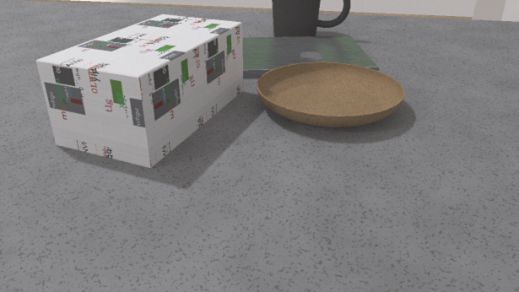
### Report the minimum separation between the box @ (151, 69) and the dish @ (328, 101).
about 2 cm

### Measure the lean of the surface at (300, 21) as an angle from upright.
about 4 deg

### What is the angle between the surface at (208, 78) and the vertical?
about 0 deg

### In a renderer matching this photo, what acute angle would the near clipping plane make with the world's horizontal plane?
about 61 deg

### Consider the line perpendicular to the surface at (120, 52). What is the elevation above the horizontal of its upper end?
about 90 deg

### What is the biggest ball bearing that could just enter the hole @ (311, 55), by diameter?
about 3 cm

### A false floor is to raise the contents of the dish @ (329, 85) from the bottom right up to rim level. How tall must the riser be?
about 2 cm

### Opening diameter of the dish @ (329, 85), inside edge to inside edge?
about 13 cm

